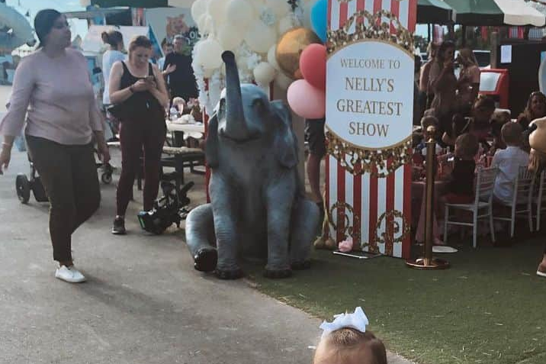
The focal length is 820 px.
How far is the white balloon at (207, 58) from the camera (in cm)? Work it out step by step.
Opposite edges: (208, 38), (208, 74)
True size ≈ 33.7 cm
Size in the image = 74 - 38 = 36 px
Depth = focal length · true size / size in the image = 820 · 33.7 / 36 = 767.6 cm
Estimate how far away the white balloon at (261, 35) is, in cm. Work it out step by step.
Opposite edges: (260, 19), (260, 54)
True size ≈ 31.8 cm
Size in the image = 54 - 19 = 35 px
Depth = focal length · true size / size in the image = 820 · 31.8 / 35 = 745.0 cm
